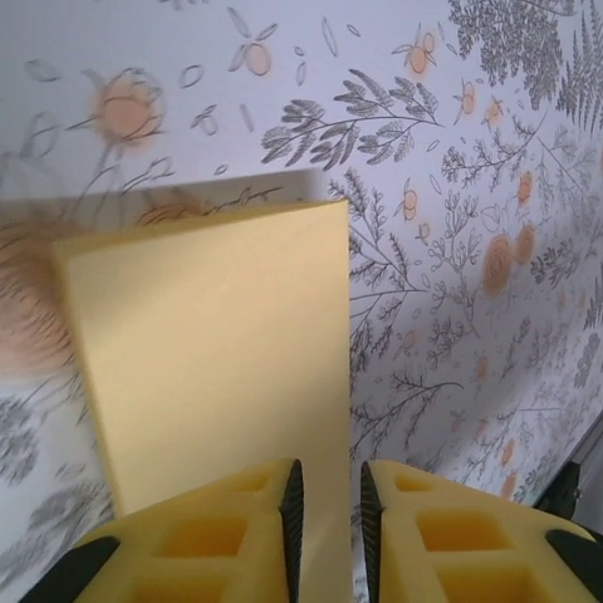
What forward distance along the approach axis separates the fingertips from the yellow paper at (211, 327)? 5.2 cm along the approach axis.
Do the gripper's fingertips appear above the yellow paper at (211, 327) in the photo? No.
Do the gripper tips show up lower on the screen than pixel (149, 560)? No.
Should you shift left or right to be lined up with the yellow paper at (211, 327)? Left, I think.
